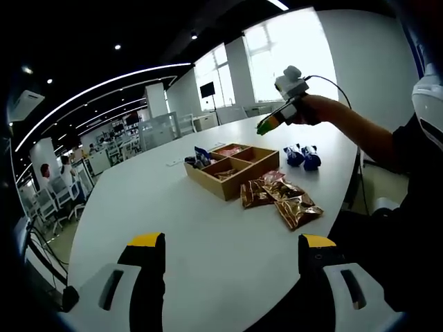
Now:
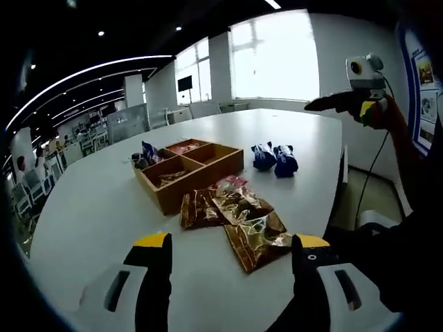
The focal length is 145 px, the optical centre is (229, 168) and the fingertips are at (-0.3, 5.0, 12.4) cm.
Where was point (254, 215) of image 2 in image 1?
[293, 195]
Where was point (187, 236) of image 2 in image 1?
[247, 212]
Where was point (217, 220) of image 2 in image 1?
[267, 200]
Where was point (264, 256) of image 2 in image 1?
[302, 219]
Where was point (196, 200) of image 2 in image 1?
[252, 188]
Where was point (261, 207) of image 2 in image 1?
[297, 190]
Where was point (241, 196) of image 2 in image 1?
[283, 184]
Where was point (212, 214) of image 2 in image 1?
[263, 196]
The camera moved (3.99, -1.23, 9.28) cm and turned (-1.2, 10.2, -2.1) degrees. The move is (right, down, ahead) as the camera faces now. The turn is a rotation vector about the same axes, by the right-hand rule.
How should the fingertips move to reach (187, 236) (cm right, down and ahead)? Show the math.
Same point in image 1: (247, 212)
Lens distortion: too large to triangulate
Estimated depth ≈ 17.2 cm
Right of the camera ≈ -5.6 cm
Down from the camera ≈ 9.0 cm
From the fingertips = (right, down, depth) − fingertips = (-5.6, 9.0, 17.2) − (-0.3, 5.0, 12.4) = (-5.3, 4.0, 4.8) cm
Is that point where the fingertips would close? no
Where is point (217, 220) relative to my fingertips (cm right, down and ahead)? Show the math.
Same point in image 1: (267, 200)
Lens distortion: small
Corrected for the turn = (267, 200) rotated by (1.2, -10.2, 2.1) degrees = (239, 197)
Disparity in y = 197 − 220 = -23 px
Pixels from centre = 197 − 168 = 29 px
Depth = (focal length × move down − pixels from centre × move ahead) / disparity = (145 × (-1.23) − 29 × 9.28) / (-23) = (-178.35 − 269.12) / (-23) = -447.47 / (-23) = 19.5 cm
Right of the camera ≈ -1.8 cm
Down from the camera ≈ 7.3 cm
From the fingertips = (right, down, depth) − fingertips = (-1.8, 7.3, 19.5) − (-0.3, 5.0, 12.4) = (-1.5, 2.3, 7.1) cm
Is that point where the fingertips would close? no
